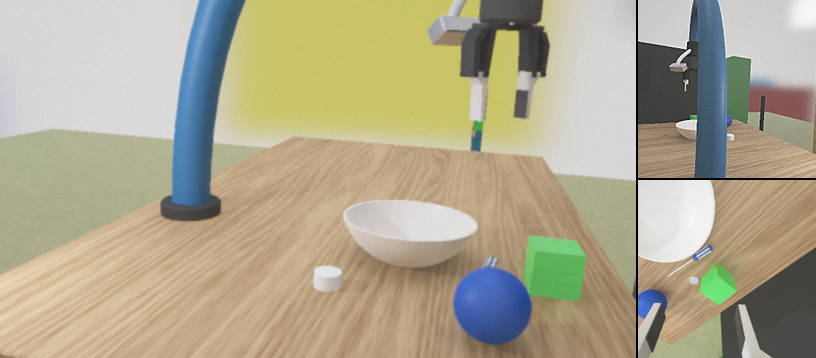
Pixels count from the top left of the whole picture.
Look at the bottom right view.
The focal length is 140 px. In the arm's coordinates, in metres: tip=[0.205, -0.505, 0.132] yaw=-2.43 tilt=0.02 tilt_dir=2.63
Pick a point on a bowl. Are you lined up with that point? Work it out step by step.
Bowl: at (650, 191)
Where the gripper would land: (707, 241)
Offset right in the image ≈ -0.086 m
Offset up in the image ≈ 0.076 m
Image right, in the arm's axes = (cos(yaw), sin(yaw)) = (cos(-2.43), sin(-2.43)) = (-0.757, -0.653)
Image up, in the arm's axes = (-sin(yaw), cos(yaw)) = (0.653, -0.757)
Move = offset right × image right + offset up × image up = -0.086 × (-0.757, -0.653) + 0.076 × (0.653, -0.757) = (0.115, -0.001) m
Target = tip + move = (0.205, -0.505) + (0.115, -0.001) = (0.320, -0.506) m
Length of the move = √(0.115² + (-0.001)²) = 0.115 m
Lined up (within 0.02 m)? 0.115 ≥ 0.02, so no
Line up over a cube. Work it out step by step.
Cube: at (718, 284)
Where the gripper would land: (707, 241)
Offset right in the image ≈ 0.022 m
Offset up in the image ≈ -0.064 m
Image right, in the arm's axes = (cos(yaw), sin(yaw)) = (cos(-2.43), sin(-2.43)) = (-0.757, -0.653)
Image up, in the arm's axes = (-sin(yaw), cos(yaw)) = (0.653, -0.757)
Move = offset right × image right + offset up × image up = 0.022 × (-0.757, -0.653) + (-0.064) × (0.653, -0.757) = (-0.058, 0.034) m
Target = tip + move = (0.205, -0.505) + (-0.058, 0.034) = (0.147, -0.471) m
Length of the move = √((-0.058)² + 0.034²) = 0.067 m
Lined up to begin with (within 0.02 m)? 0.067 ≥ 0.02, so no
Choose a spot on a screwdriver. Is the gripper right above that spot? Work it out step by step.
Screwdriver: at (697, 256)
Where the gripper would land: (707, 241)
Offset right in the image ≈ -0.018 m
Offset up in the image ≈ -0.024 m
Image right, in the arm's axes = (cos(yaw), sin(yaw)) = (cos(-2.43), sin(-2.43)) = (-0.757, -0.653)
Image up, in the arm's axes = (-sin(yaw), cos(yaw)) = (0.653, -0.757)
Move = offset right × image right + offset up × image up = -0.018 × (-0.757, -0.653) + (-0.024) × (0.653, -0.757) = (-0.002, 0.030) m
Target = tip + move = (0.205, -0.505) + (-0.002, 0.030) = (0.203, -0.475) m
Length of the move = √((-0.002)² + 0.030²) = 0.030 m
Lined up (within 0.02 m)? 0.030 ≥ 0.02, so no
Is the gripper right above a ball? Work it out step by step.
Ball: at (648, 301)
Where the gripper would land: (707, 241)
Offset right in the image ≈ -0.116 m
Offset up in the image ≈ -0.106 m
Image right, in the arm's axes = (cos(yaw), sin(yaw)) = (cos(-2.43), sin(-2.43)) = (-0.757, -0.653)
Image up, in the arm's axes = (-sin(yaw), cos(yaw)) = (0.653, -0.757)
Move = offset right × image right + offset up × image up = -0.116 × (-0.757, -0.653) + (-0.106) × (0.653, -0.757) = (0.019, 0.156) m
Target = tip + move = (0.205, -0.505) + (0.019, 0.156) = (0.224, -0.349) m
Length of the move = √(0.019² + 0.156²) = 0.157 m
Lined up (within 0.02 m)? 0.157 ≥ 0.02, so no
